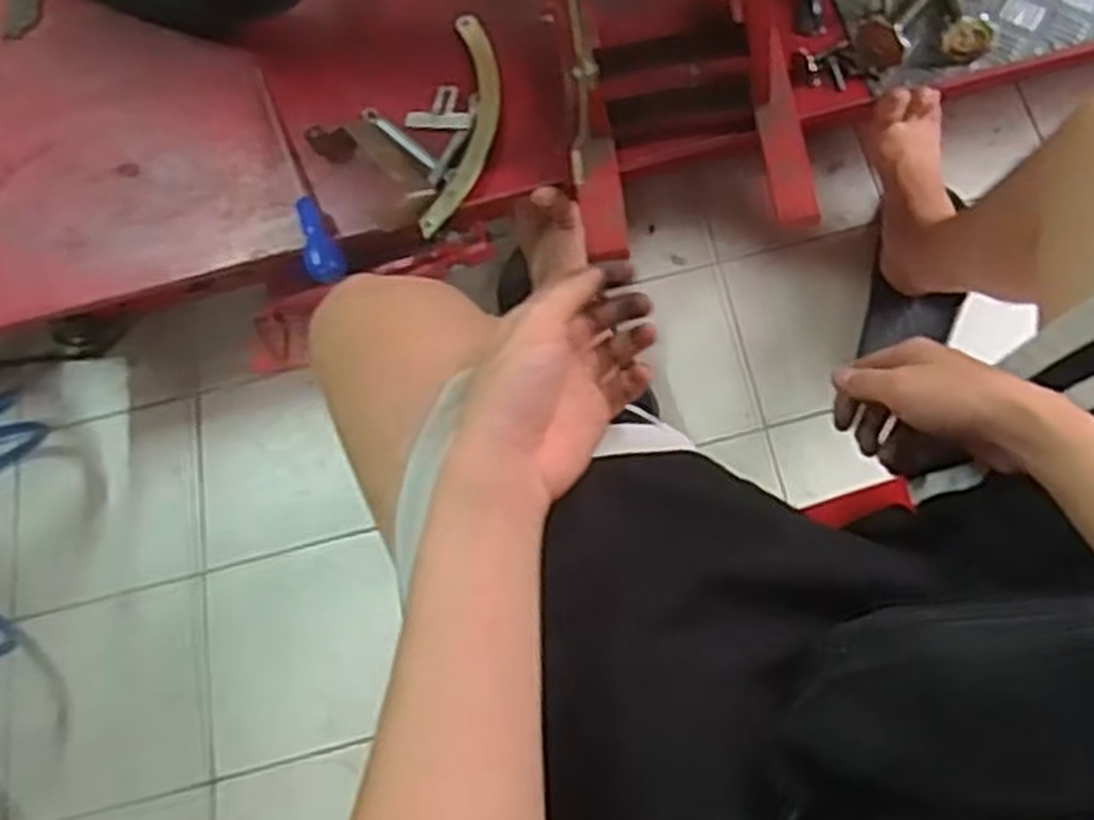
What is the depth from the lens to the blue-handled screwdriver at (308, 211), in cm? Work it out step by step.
Edges: (257, 69), (336, 283)
Actual size parallel to the image plane ≈ 22.2 cm
Size in pixels = √((336 - 257)² + (283 - 69)²) = 228 px
Focal length ≈ 990 px
Depth = focal length · actual size / size in pixels = 990 · 22.2 / 228 = 96.4 cm
